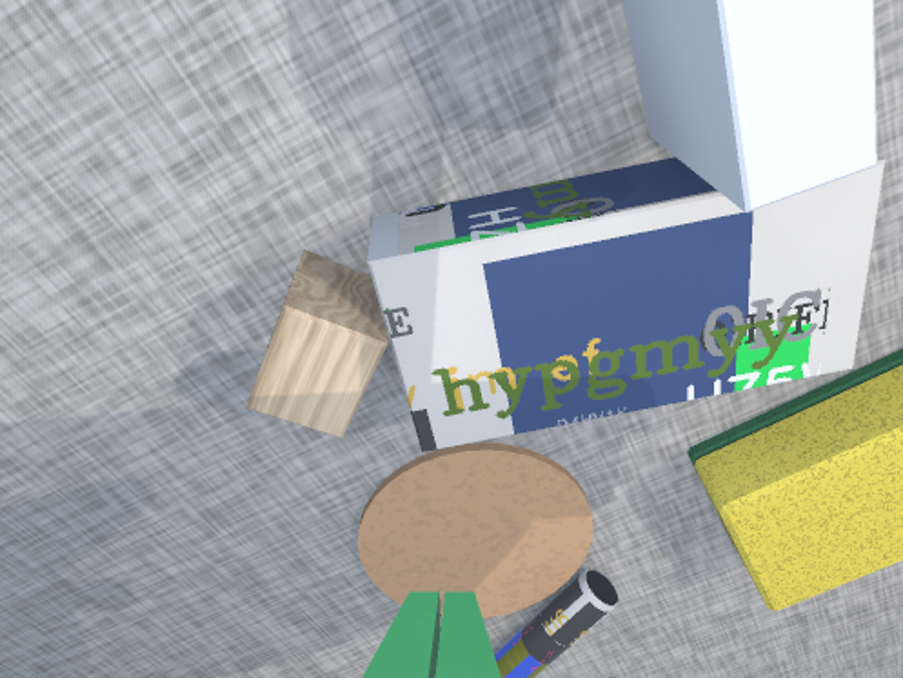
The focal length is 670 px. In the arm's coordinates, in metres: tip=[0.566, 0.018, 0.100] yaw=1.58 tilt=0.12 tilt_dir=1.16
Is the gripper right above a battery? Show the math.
Battery: pixel (555, 629)
Going straight down, the gripper lands at: (432, 383)
Error right in the picture ~ 0.043 m
Error up in the picture ~ -0.134 m
Picture right, in the arm's axes = (cos(yaw), sin(yaw)) = (cos(1.58), sin(1.58)) = (-0.009, 1.000)
Picture up, in the arm's axes = (-sin(yaw), cos(yaw)) = (-1.000, -0.009)
Move = error right * picture right + error up * picture up = 0.043 * (-0.009, 1.000) + (-0.134) * (-1.000, -0.009) = (0.134, 0.044) m
Target = tip + move = (0.566, 0.018) + (0.134, 0.044) = (0.700, 0.062) m
Length of the move = sqrt(0.134**2 + 0.044**2) = 0.141 m
Lined up (within 0.02 m)? 0.141 >= 0.02, so no
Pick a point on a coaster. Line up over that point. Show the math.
Coaster: pixel (476, 528)
Going straight down, the gripper lands at: (432, 383)
Error right in the picture ~ 0.013 m
Error up in the picture ~ -0.086 m
Picture right, in the arm's axes = (cos(yaw), sin(yaw)) = (cos(1.58), sin(1.58)) = (-0.009, 1.000)
Picture up, in the arm's axes = (-sin(yaw), cos(yaw)) = (-1.000, -0.009)
Move = error right * picture right + error up * picture up = 0.013 * (-0.009, 1.000) + (-0.086) * (-1.000, -0.009) = (0.086, 0.014) m
Target = tip + move = (0.566, 0.018) + (0.086, 0.014) = (0.652, 0.032) m
Length of the move = sqrt(0.086**2 + 0.014**2) = 0.087 m
Lined up before moving (within 0.02 m)? 0.087 >= 0.02, so no
